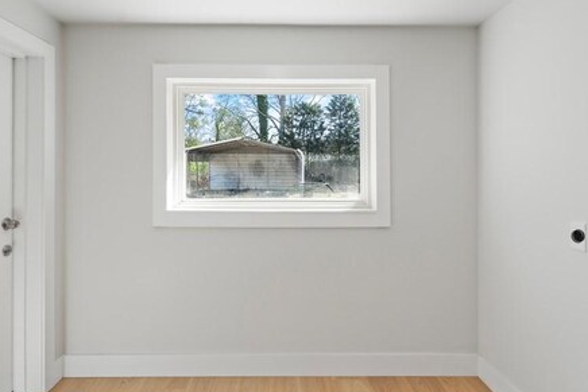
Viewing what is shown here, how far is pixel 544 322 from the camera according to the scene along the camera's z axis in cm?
220

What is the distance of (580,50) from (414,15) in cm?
96

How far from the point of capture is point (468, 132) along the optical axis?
2.82 metres

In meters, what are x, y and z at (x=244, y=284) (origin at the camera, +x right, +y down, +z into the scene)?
(-0.32, 0.57, 2.82)

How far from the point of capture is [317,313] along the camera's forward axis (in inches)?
112

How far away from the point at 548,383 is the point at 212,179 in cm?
218

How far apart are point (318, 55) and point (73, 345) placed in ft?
8.00

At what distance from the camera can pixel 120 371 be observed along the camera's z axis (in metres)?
2.80

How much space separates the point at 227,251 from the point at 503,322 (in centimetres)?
169

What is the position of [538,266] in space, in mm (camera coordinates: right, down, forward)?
(1220, 344, 2224)

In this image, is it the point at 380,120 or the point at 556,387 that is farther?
the point at 380,120

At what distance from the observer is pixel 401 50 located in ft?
9.09

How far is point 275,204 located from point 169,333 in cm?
107

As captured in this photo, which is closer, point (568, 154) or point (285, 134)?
point (568, 154)

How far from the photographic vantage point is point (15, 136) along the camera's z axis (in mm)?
2413

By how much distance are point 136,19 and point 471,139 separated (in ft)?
7.37

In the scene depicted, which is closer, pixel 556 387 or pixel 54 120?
pixel 556 387

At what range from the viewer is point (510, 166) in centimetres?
245

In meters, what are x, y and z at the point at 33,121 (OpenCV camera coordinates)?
(-1.50, -0.43, 2.42)

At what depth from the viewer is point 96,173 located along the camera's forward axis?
2.72m

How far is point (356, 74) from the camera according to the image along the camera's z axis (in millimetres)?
2767
